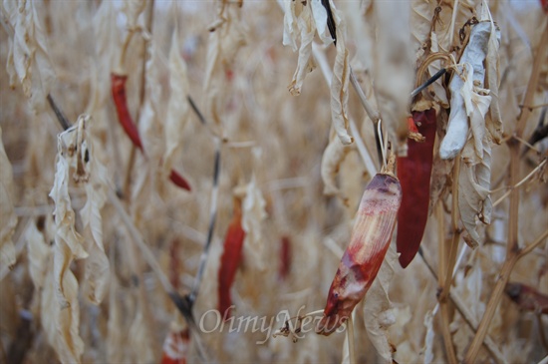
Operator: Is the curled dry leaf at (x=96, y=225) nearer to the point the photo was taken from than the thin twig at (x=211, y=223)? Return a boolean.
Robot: true
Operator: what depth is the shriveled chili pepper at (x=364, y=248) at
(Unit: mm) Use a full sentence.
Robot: From the lens, the shriveled chili pepper at (x=364, y=248) is about 345 millimeters away.
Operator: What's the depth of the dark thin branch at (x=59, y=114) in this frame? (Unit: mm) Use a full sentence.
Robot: The camera depth at the dark thin branch at (x=59, y=114) is 455 millimeters.
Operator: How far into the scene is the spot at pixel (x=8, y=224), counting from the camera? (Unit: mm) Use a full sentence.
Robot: In this image, the depth of the spot at pixel (x=8, y=224) is roughly 436 millimeters.
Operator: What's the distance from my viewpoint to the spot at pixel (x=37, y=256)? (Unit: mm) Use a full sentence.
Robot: The camera sees the spot at pixel (x=37, y=256) at a depth of 506 millimeters.
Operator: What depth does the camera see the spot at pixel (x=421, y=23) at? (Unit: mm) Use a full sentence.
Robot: The z-distance from the camera to the spot at pixel (x=421, y=23) is 374 millimeters.
